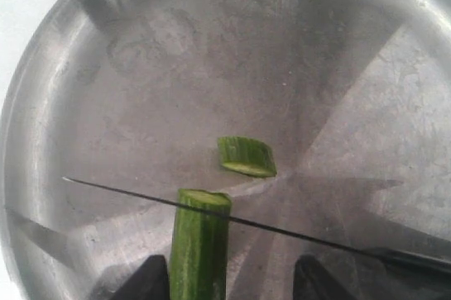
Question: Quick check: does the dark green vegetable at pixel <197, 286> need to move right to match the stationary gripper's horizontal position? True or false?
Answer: true

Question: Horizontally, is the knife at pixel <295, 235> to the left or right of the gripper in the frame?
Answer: right

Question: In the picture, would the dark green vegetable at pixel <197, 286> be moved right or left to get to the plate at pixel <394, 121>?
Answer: right

